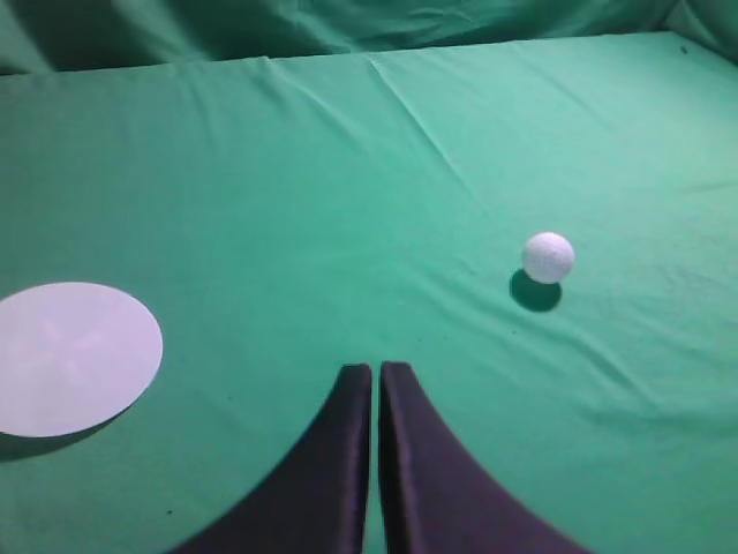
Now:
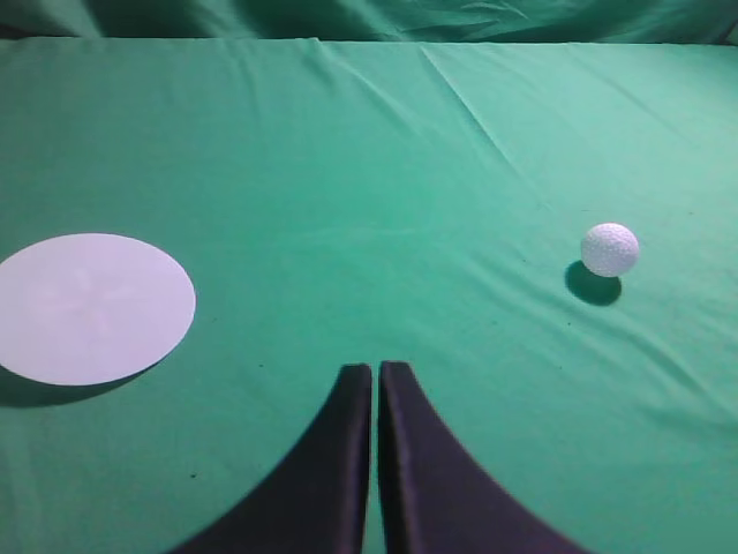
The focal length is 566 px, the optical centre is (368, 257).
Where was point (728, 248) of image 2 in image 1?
[660, 245]
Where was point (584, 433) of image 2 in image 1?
[527, 437]
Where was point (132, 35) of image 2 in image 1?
[80, 65]
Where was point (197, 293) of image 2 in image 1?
[163, 333]
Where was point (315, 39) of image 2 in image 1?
[264, 58]
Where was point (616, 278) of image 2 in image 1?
[556, 284]
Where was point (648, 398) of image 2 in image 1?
[585, 398]
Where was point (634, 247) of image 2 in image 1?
[570, 256]
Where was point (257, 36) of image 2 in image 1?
[208, 58]
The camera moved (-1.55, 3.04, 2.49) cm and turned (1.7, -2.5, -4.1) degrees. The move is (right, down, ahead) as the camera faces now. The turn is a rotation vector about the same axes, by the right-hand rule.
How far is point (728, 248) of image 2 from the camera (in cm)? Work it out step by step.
Same point in image 1: (660, 245)
Lens distortion: small
Without the rotation = (660, 245) rotated by (-1.7, 2.5, 4.1) degrees = (692, 284)
Disparity in x = 692 - 728 = -36 px
Pixels from centre = 692 - 368 = 324 px
Depth = (focal length * move right - pixels from centre * move ahead) / disparity = (566 * (-1.55) - 324 * 2.49) / (-36) = (-877.3 - 806.76) / (-36) = -1684.06 / (-36) = 46.8 cm
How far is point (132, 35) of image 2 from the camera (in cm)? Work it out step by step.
Same point in image 1: (80, 65)
Lens distortion: small
Without the rotation = (80, 65) rotated by (-1.7, 2.5, 4.1) degrees = (126, 69)
Disparity in y = 69 - 35 = 34 px
Pixels from centre = 69 - 257 = -188 px
Depth = (focal length * move down - pixels from centre * move ahead) / disparity = (566 * 3.04 - (-188) * 2.49) / 34 = (1720.64 - (-468.12)) / 34 = 2188.76 / 34 = 64.4 cm
